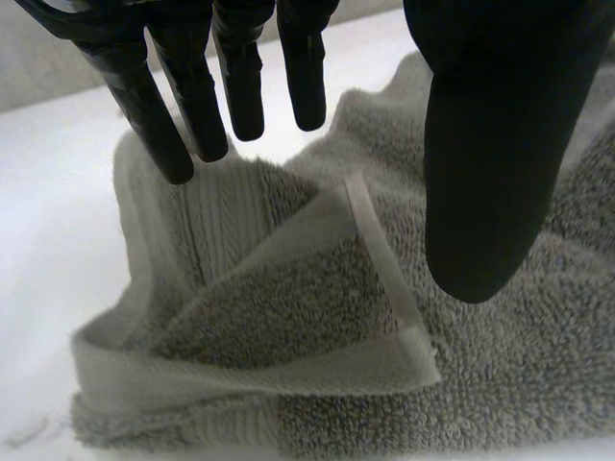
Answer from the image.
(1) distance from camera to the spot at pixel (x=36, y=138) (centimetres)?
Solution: 46.9
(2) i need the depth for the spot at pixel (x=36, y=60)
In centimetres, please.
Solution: 54.8
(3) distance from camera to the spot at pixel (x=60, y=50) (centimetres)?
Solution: 55.1
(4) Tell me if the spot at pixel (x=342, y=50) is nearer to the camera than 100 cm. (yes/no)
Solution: Yes
